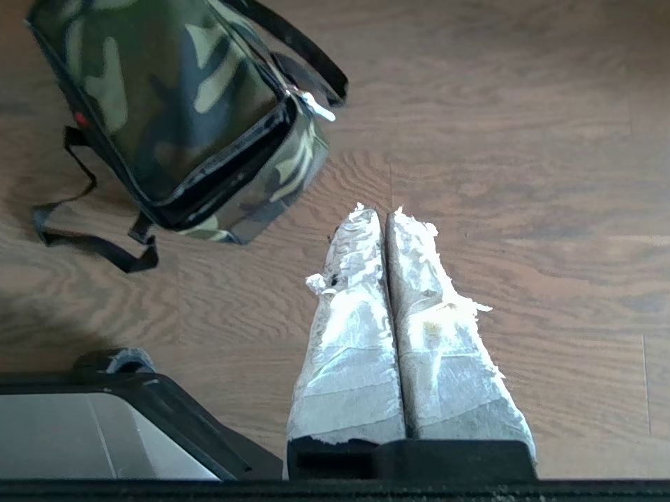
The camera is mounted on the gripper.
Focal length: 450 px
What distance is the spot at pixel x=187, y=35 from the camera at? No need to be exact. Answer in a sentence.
The estimated depth of the spot at pixel x=187, y=35 from the camera is 47 cm.

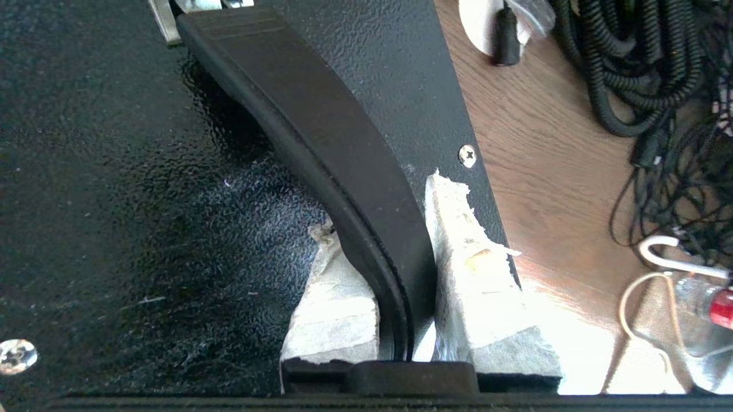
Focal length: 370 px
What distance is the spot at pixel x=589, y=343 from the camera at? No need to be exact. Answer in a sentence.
The estimated depth of the spot at pixel x=589, y=343 from the camera is 61 cm.

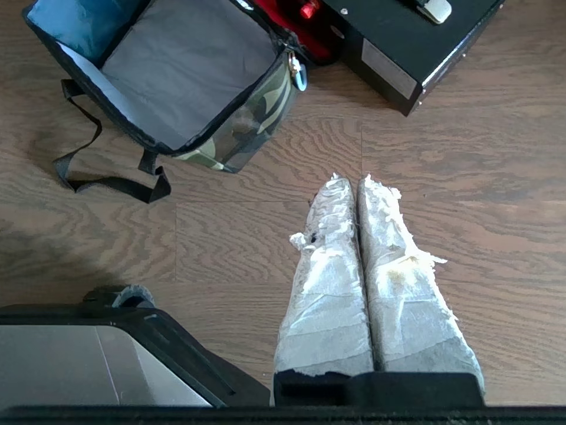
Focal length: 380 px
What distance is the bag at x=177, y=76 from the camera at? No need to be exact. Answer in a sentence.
The estimated depth of the bag at x=177, y=76 from the camera is 63 cm.

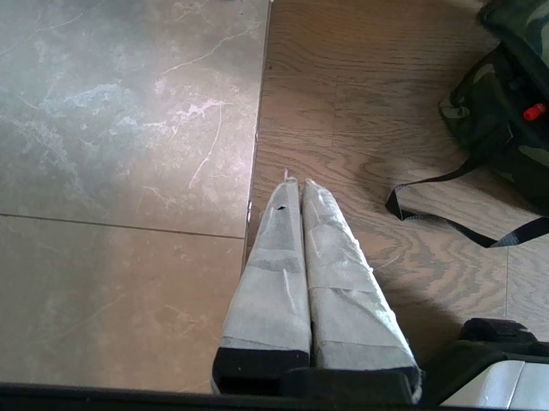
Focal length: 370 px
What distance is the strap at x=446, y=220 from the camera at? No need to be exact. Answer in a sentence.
The estimated depth of the strap at x=446, y=220 from the camera is 60 cm.

